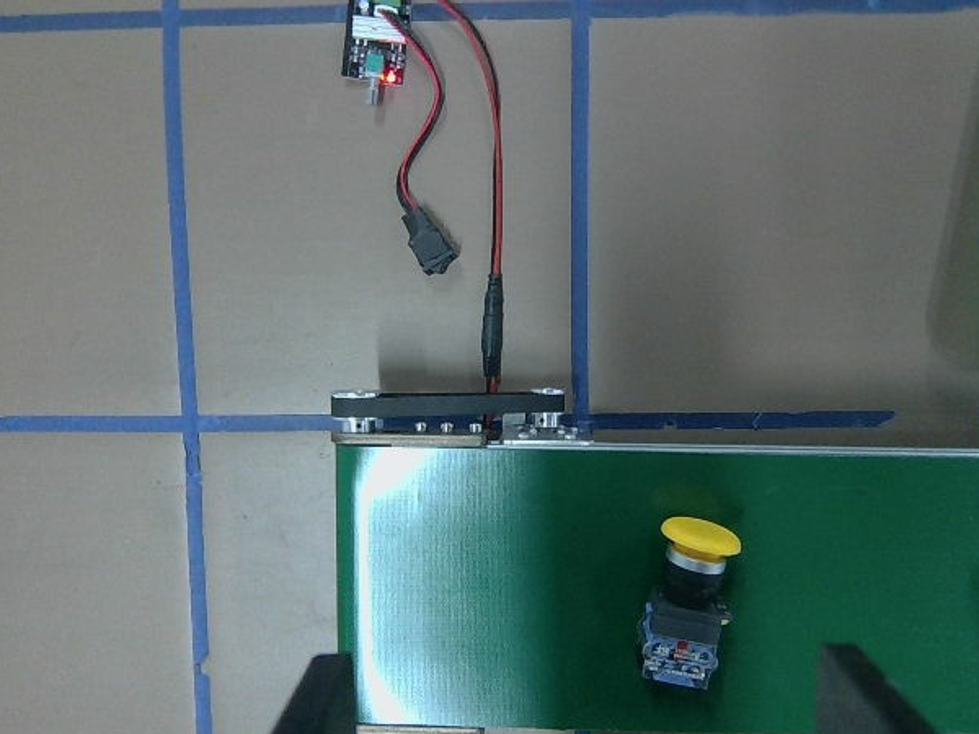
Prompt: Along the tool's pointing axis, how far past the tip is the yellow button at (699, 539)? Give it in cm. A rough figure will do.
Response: 22 centimetres or so.

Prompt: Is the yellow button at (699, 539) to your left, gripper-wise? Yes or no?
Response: no

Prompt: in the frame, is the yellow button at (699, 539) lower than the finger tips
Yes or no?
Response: No.

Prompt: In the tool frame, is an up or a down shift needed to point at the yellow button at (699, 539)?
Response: Shift down.

